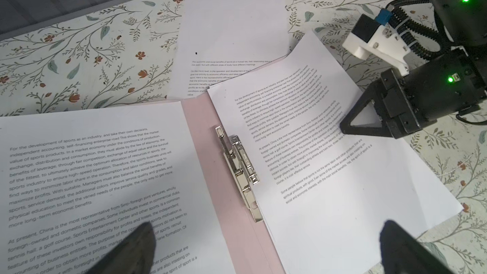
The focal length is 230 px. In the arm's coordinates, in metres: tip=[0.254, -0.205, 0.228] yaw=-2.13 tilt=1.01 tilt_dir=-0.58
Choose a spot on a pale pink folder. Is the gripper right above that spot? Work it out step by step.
Pale pink folder: at (213, 182)
Where the gripper would land: (261, 246)
Error right in the picture ≈ -0.064 m
Error up in the picture ≈ 0.070 m
Picture right, in the arm's axes = (cos(yaw), sin(yaw)) = (cos(-2.13), sin(-2.13)) = (-0.531, -0.848)
Picture up, in the arm's axes = (-sin(yaw), cos(yaw)) = (0.848, -0.531)
Move = error right × picture right + error up × picture up = -0.064 × (-0.531, -0.848) + 0.070 × (0.848, -0.531) = (0.093, 0.017) m
Target = tip + move = (0.254, -0.205) + (0.093, 0.017) = (0.347, -0.188) m
Distance to move = √(0.093² + 0.017²) = 0.095 m
Lined up (within 0.02 m)? 0.095 ≥ 0.02, so no
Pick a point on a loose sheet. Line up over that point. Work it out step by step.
Loose sheet: at (234, 27)
Where the gripper would land: (261, 246)
Error right in the picture ≈ -0.054 m
Error up in the picture ≈ 0.348 m
Picture right, in the arm's axes = (cos(yaw), sin(yaw)) = (cos(-2.13), sin(-2.13)) = (-0.531, -0.848)
Picture up, in the arm's axes = (-sin(yaw), cos(yaw)) = (0.848, -0.531)
Move = error right × picture right + error up × picture up = -0.054 × (-0.531, -0.848) + 0.348 × (0.848, -0.531) = (0.324, -0.139) m
Target = tip + move = (0.254, -0.205) + (0.324, -0.139) = (0.578, -0.344) m
Distance to move = √(0.324² + (-0.139)²) = 0.353 m
Already lined up (within 0.02 m)? 0.353 ≥ 0.02, so no
